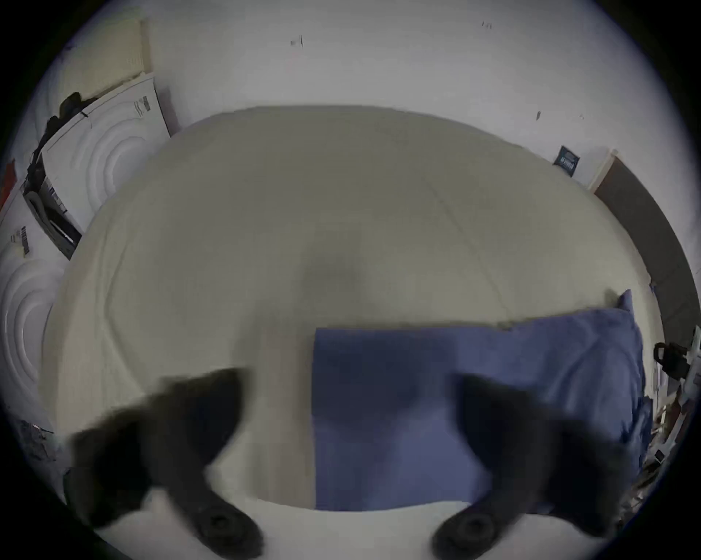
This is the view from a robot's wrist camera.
Question: Answer this for the image: the spot at pixel 287,184 closer to the camera than the spot at pixel 191,332? Write 1 for yes and 0 for no.
Answer: 0

Question: Next, the distance between the spot at pixel 463,187 and the spot at pixel 287,184. Report lengths in cm.
Answer: 24.3 cm

Question: Tell me the distance from the viewpoint to the spot at pixel 315,181. Report lengths in cm.
Answer: 23.6 cm

Question: How far away from the viewer does the spot at pixel 449,206 sit (cm)?
Answer: 22.2 cm

